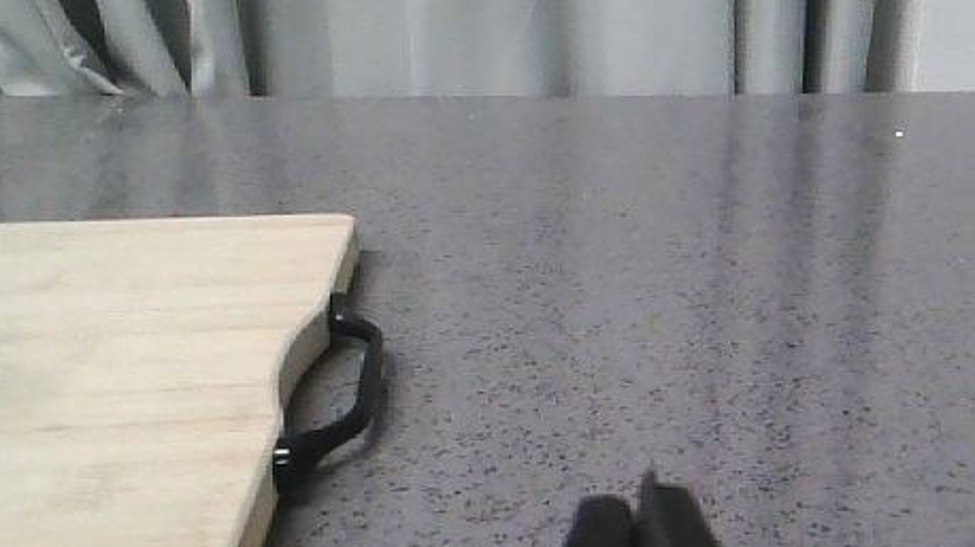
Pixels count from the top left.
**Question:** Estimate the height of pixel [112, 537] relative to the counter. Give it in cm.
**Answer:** It's 2.0 centimeters up.

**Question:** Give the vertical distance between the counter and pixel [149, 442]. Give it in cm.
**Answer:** It's 1.9 centimeters up.

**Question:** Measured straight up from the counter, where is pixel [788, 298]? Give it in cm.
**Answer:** It's 0.0 centimeters up.

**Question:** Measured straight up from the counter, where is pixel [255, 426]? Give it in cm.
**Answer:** Its height is 1.8 centimeters.

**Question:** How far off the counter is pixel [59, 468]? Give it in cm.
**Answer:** It's 1.9 centimeters up.

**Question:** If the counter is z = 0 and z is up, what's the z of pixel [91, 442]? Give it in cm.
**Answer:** It's 1.9 centimeters up.

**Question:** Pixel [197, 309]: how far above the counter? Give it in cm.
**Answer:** It's 1.8 centimeters up.

